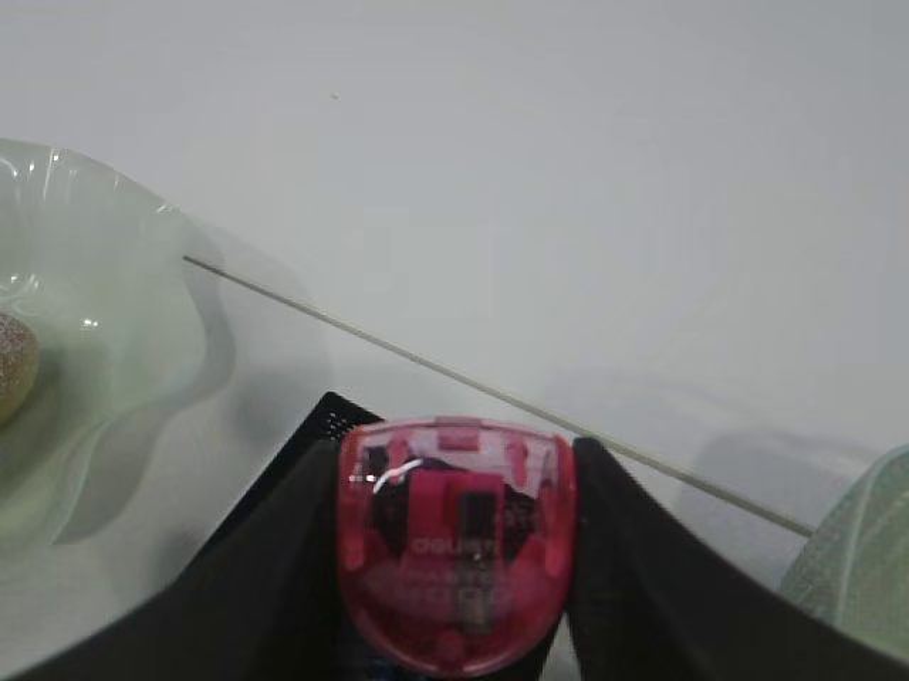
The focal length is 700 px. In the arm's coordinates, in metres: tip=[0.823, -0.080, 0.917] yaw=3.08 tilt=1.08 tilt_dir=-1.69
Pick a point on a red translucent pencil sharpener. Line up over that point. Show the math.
Red translucent pencil sharpener: at (458, 563)
Going straight down, the gripper lands at: (450, 459)
Gap right in the image ≈ 0.000 m
Gap up in the image ≈ -0.020 m
Image right, in the arm's axes = (cos(yaw), sin(yaw)) = (cos(3.08), sin(3.08)) = (-0.998, 0.062)
Image up, in the arm's axes = (-sin(yaw), cos(yaw)) = (-0.062, -0.998)
Move = gap right · image right + gap up · image up = 0.000 · (-0.998, 0.062) + (-0.020) · (-0.062, -0.998) = (0.001, 0.020) m
New position = tip + move = (0.823, -0.080) + (0.001, 0.020) = (0.824, -0.060) m
Length of the move = √(0.001² + 0.020²) = 0.02002 m
Lined up before moving (within 0.02 m)? 0.02002 ≥ 0.02, so no
